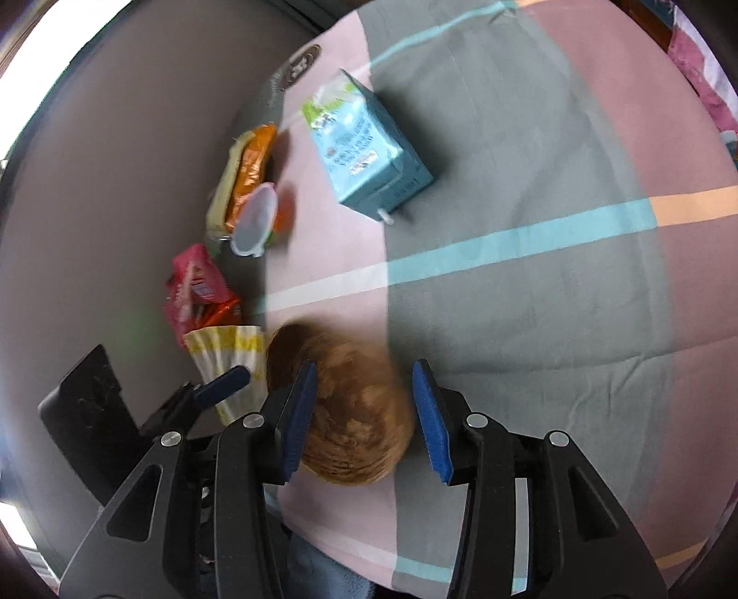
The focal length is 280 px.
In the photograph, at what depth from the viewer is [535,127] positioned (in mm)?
116

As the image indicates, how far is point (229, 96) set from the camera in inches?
19.06

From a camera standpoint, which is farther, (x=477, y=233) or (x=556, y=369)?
(x=477, y=233)

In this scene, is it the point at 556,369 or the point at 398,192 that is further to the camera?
the point at 398,192

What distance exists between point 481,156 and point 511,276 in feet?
0.233

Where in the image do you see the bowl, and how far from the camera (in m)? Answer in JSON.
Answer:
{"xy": [355, 424], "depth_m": 0.154}

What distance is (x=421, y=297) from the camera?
6.11 inches

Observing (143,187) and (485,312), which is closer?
(485,312)

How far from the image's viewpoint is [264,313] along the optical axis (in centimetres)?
25.0

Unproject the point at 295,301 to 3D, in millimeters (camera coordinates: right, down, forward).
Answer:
(-55, 3, 223)

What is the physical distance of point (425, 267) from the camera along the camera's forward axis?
0.155 meters

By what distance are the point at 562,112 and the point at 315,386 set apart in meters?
0.193

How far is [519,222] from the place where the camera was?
0.124 m

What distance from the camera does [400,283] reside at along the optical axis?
0.165 metres

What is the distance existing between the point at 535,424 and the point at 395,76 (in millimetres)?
258

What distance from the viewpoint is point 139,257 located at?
0.365 m

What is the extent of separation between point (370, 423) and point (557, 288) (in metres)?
0.121

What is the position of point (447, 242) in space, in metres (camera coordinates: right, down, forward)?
(0.045, -0.030, 0.148)
